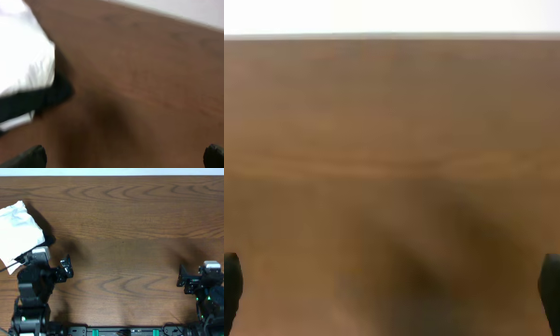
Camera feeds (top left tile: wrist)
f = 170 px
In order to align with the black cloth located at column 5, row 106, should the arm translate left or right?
left

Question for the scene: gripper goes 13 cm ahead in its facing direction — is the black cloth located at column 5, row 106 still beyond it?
No.

